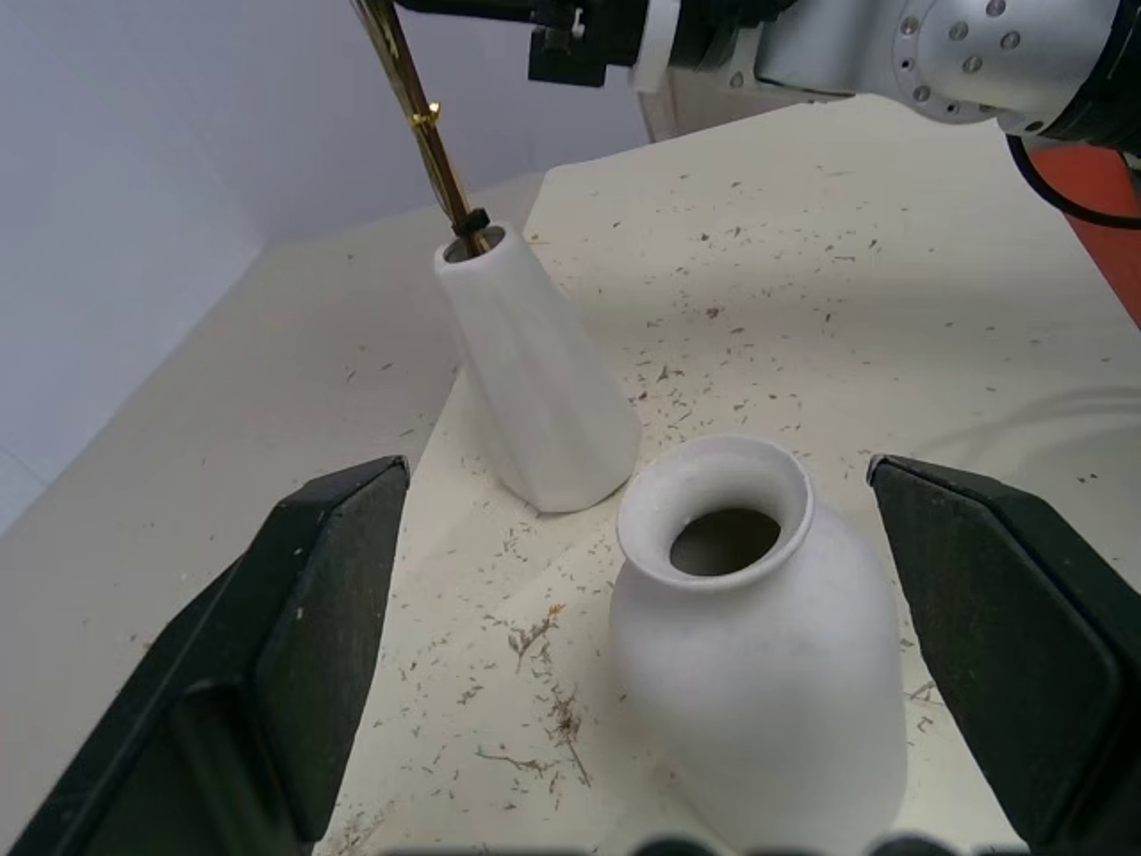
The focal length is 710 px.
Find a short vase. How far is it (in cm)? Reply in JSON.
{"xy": [758, 662], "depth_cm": 16.2}
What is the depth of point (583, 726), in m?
0.276
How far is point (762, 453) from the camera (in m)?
0.169
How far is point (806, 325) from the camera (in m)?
0.406
